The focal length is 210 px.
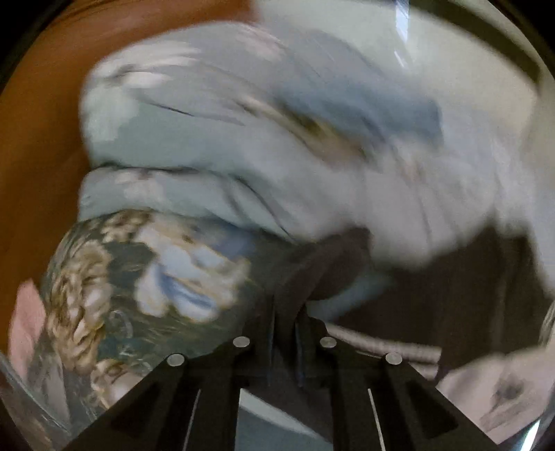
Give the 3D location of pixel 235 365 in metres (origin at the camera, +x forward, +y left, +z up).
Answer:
(0.066, 0.016, -0.043)

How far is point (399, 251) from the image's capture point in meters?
0.22

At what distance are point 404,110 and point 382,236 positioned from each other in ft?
0.56

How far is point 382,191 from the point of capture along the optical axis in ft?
0.76

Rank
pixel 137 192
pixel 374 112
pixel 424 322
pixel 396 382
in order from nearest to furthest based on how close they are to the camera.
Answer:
pixel 396 382 → pixel 424 322 → pixel 374 112 → pixel 137 192

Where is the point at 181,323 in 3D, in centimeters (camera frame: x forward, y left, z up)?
(21.8, 11.5, -9.3)

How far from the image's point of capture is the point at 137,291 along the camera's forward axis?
23.7 centimetres

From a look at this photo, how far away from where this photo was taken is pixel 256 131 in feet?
0.74

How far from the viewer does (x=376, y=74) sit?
0.640 ft

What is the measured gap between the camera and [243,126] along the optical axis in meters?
0.22

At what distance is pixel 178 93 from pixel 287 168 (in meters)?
0.15

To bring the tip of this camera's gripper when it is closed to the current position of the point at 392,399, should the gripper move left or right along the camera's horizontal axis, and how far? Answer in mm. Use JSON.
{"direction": "right", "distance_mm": 36}

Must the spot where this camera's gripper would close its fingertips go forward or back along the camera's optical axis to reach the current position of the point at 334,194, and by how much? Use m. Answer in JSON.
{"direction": "forward", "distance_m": 0.099}

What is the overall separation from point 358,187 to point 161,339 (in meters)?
0.29

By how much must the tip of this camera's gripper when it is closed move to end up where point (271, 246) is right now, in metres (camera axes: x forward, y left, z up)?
(0.142, 0.011, 0.031)

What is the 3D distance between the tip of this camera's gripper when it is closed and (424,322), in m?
0.13

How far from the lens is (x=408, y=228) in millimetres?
218

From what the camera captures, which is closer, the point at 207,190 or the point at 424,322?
the point at 424,322

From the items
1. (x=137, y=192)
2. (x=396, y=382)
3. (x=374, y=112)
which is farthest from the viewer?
(x=137, y=192)

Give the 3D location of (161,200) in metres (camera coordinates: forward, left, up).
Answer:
(0.278, 0.176, 0.064)

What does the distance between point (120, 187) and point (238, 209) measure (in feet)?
0.71

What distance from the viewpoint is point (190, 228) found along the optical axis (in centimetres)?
29.0

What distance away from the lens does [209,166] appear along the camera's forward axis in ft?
0.81

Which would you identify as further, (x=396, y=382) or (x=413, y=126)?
(x=413, y=126)

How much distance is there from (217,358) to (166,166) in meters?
0.28

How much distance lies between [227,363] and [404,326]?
15.2 cm

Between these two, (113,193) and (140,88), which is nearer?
(140,88)
